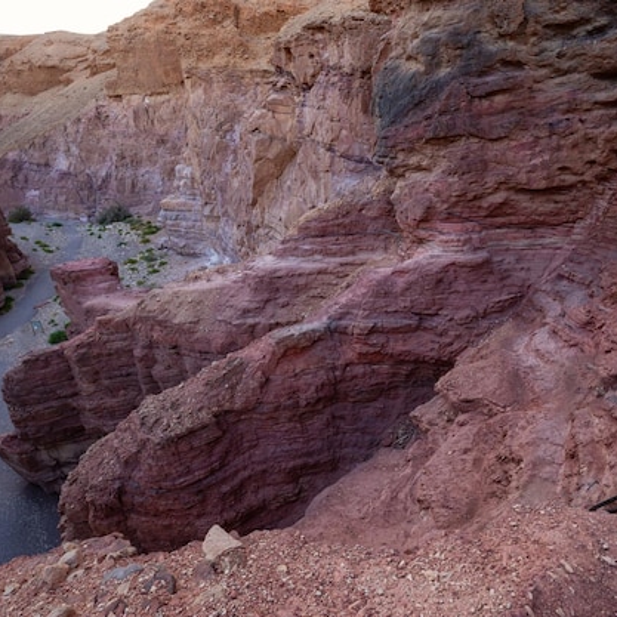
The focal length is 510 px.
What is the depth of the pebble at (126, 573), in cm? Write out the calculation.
Endpoints: (103, 578), (144, 567)
Actual span ≈ 38.1 cm
Apparent span = √((144 - 103)² + (578 - 567)²) = 42 px
Depth = focal length × actual span / apparent span = 510 × 38.1 / 42 = 462.6 cm
